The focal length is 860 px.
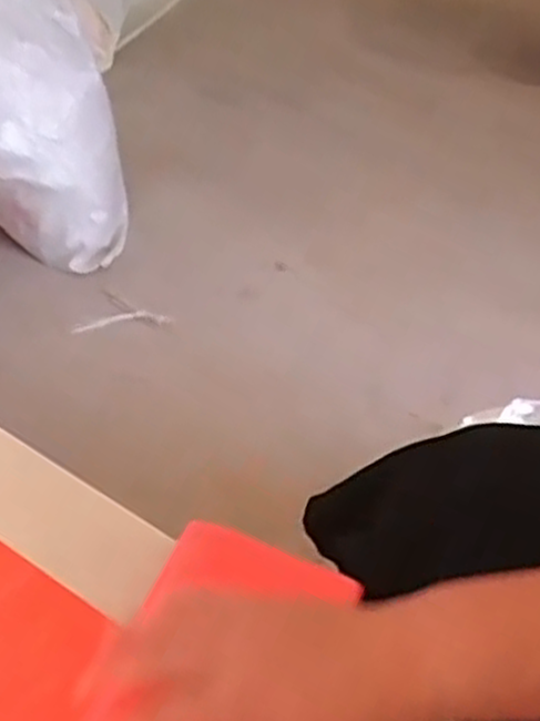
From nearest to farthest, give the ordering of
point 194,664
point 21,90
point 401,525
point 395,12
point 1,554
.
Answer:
1. point 194,664
2. point 1,554
3. point 401,525
4. point 21,90
5. point 395,12

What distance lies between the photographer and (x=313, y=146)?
152.1 centimetres

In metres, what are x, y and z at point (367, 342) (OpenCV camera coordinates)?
(0.145, -0.025, 1.280)

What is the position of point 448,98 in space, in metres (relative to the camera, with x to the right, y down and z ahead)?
(0.329, -0.481, 1.601)

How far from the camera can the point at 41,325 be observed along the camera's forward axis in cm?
122.3

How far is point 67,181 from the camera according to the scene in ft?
3.966

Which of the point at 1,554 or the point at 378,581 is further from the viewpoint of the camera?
the point at 378,581

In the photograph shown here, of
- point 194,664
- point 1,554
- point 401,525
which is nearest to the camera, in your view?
point 194,664

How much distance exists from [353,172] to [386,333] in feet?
1.193

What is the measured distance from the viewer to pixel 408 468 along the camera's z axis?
0.622 metres

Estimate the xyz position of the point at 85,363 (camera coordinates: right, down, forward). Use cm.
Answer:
(-26.9, 0.6, 124.6)

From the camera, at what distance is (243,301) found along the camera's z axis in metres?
1.312

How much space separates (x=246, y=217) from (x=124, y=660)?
101.7cm

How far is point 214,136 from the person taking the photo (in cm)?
147.9

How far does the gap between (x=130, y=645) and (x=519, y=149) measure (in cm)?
136.1

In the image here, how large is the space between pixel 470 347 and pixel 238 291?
357mm

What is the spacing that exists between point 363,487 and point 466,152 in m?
1.069

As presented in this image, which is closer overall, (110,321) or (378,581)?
(378,581)

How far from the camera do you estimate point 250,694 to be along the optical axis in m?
0.397

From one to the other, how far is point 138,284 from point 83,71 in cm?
30.9

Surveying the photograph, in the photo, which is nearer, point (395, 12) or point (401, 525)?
point (401, 525)

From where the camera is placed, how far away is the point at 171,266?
1.316 meters

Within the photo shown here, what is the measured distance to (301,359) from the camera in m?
1.272
